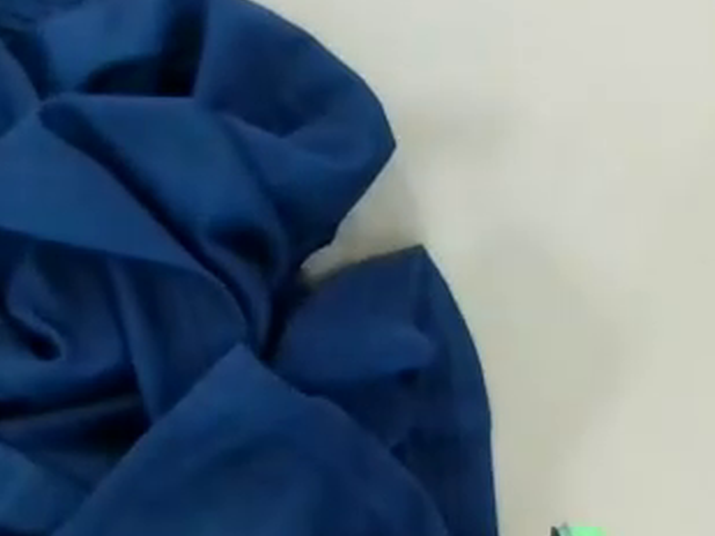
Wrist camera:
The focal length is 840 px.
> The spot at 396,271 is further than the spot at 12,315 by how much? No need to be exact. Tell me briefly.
6 cm behind.
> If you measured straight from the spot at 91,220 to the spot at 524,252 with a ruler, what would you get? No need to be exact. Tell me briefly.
About 16 cm, straight-line.
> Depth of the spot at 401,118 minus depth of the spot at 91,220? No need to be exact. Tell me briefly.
Depth difference is 10 cm.
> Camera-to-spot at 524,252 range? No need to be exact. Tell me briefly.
The depth is 31 cm.
